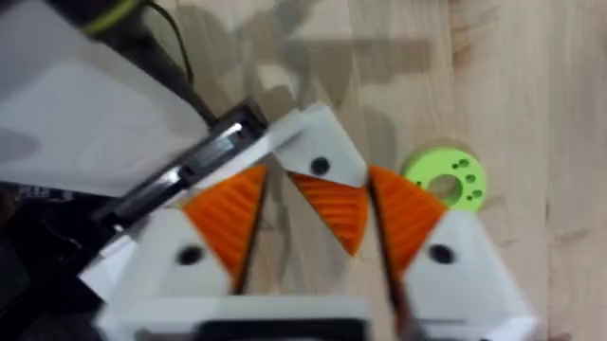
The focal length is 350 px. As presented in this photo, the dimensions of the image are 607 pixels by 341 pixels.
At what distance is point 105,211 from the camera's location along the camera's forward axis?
182mm

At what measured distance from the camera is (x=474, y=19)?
1.135ft

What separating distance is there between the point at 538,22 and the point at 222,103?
0.33 meters

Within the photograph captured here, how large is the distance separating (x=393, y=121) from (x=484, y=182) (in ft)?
0.39

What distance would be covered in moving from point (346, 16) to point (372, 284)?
319 millimetres

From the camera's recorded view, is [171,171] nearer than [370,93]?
Yes

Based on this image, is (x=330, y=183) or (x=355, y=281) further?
(x=355, y=281)

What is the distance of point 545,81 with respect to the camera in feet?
1.19

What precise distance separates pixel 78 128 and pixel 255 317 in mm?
102

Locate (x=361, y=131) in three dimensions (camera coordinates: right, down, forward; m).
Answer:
(0.060, -0.038, 0.382)

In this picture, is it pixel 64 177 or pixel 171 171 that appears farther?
pixel 171 171

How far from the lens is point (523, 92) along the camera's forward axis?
36.7 cm

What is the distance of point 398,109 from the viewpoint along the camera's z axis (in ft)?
1.23

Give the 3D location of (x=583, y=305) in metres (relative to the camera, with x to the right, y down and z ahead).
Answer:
(0.355, 0.181, 0.446)

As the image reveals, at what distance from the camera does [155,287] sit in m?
0.11

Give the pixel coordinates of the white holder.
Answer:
(77, 104)

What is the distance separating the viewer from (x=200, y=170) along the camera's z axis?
0.18 m

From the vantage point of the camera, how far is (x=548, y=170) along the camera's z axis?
0.39 metres
